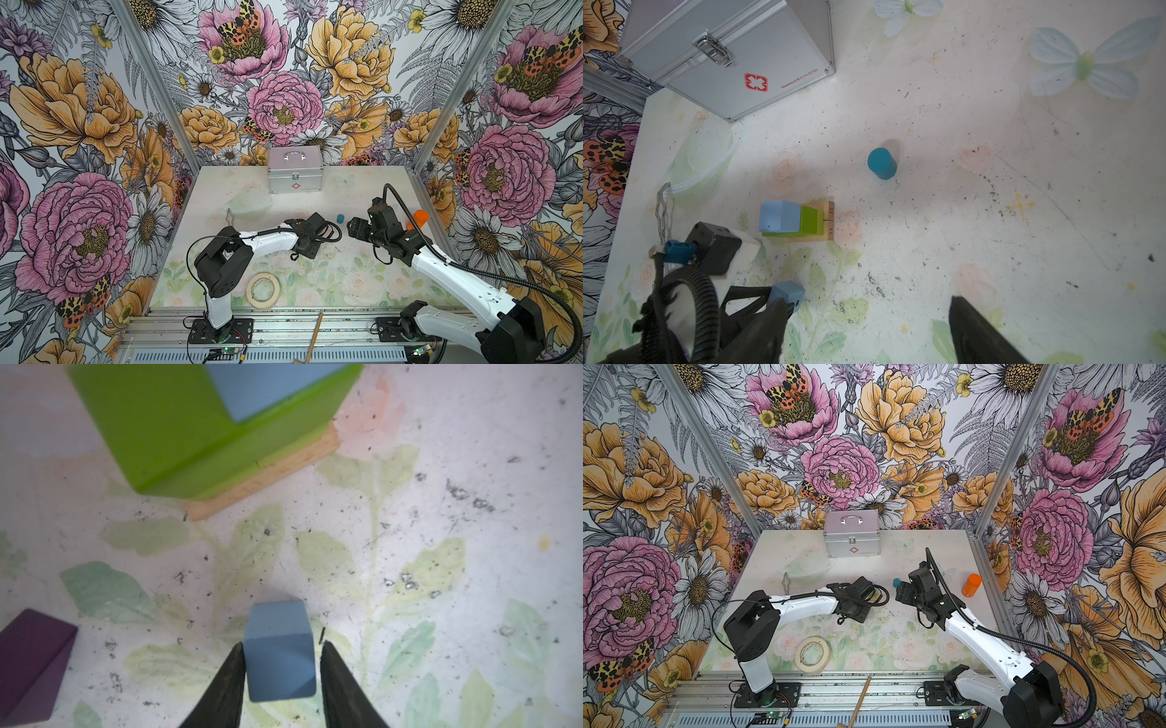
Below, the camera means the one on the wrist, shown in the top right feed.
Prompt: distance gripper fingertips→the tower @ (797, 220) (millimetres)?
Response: About 156 mm.

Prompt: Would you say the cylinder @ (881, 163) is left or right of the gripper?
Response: Right.

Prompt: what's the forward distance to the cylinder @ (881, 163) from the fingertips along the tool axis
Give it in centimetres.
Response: About 17.0 cm.

